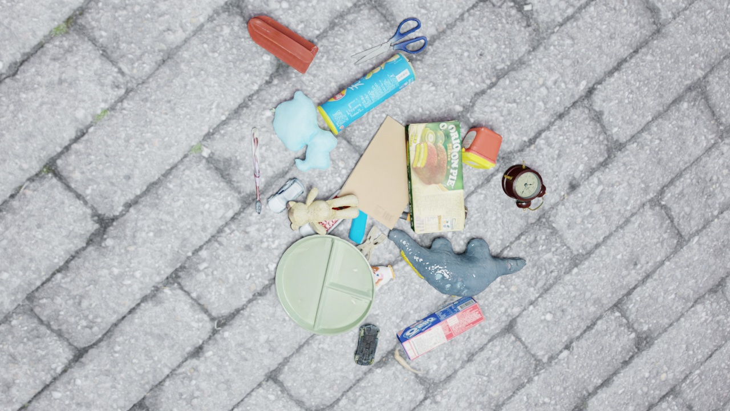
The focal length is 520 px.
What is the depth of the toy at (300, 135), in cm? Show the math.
Edges: (283, 101), (327, 168)
True size across the view ≈ 16.8 cm
Apparent size = sqrt((327 - 283)^2 + (168 - 101)^2) = 80 px
Distance = focal length * true size / apparent size = 520 * 16.8 / 80 = 109.2 cm
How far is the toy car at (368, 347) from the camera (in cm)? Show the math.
Edges: (370, 324), (362, 365)
True size across the view ≈ 10.0 cm
Apparent size = sqrt((370 - 362)^2 + (365 - 324)^2) = 42 px
Distance = focal length * true size / apparent size = 520 * 10.0 / 42 = 123.8 cm
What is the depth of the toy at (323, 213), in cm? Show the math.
Edges: (287, 203), (358, 216)
True size across the view ≈ 15.4 cm
Apparent size = sqrt((358 - 287)^2 + (216 - 203)^2) = 72 px
Distance = focal length * true size / apparent size = 520 * 15.4 / 72 = 111.2 cm
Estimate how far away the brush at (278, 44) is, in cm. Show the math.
Edges: (248, 22), (311, 61)
True size across the view ≈ 15.1 cm
Apparent size = sqrt((311 - 248)^2 + (61 - 22)^2) = 74 px
Distance = focal length * true size / apparent size = 520 * 15.1 / 74 = 106.1 cm
